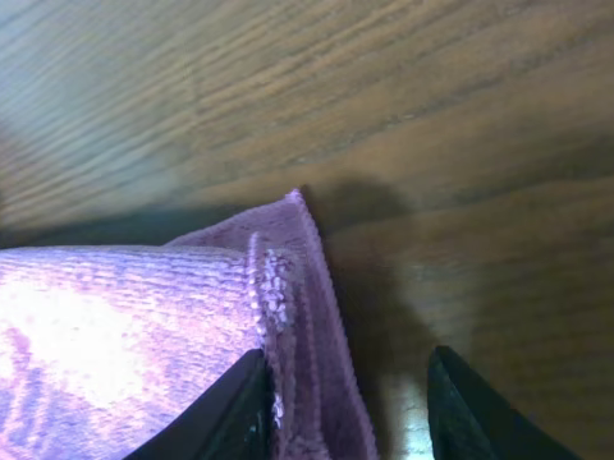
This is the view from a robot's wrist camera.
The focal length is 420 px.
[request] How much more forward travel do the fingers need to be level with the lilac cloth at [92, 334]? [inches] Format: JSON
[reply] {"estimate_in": 1.8}
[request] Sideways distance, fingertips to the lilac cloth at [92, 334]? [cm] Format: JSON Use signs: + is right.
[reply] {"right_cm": -8.9}
